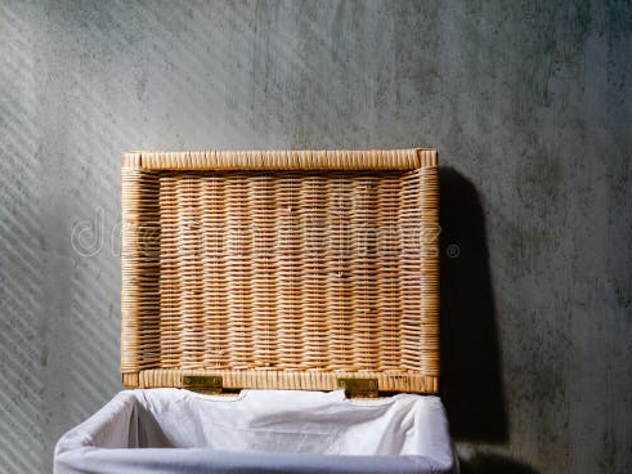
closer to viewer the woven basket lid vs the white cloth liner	the white cloth liner
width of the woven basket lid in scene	44.8 cm
